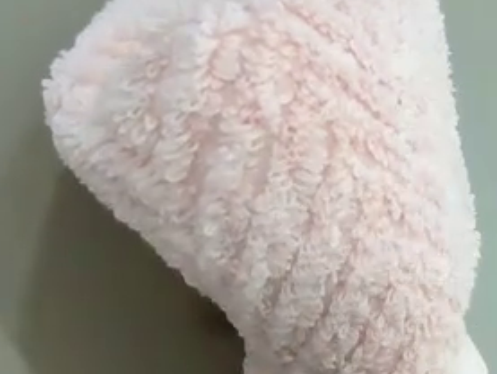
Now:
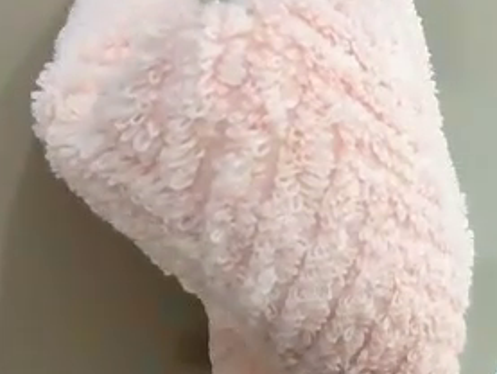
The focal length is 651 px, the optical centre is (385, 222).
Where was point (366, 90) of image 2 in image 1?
moved
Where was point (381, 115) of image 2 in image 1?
moved
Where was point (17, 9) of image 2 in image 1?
out of view
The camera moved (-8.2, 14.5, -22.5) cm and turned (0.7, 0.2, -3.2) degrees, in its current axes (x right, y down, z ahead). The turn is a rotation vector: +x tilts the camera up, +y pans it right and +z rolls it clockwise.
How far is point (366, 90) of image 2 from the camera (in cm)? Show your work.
In image 1: it moved, so can't triangulate
Depth: about 12.4 cm
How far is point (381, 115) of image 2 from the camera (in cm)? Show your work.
In image 1: it moved, so can't triangulate
Depth: about 12.4 cm
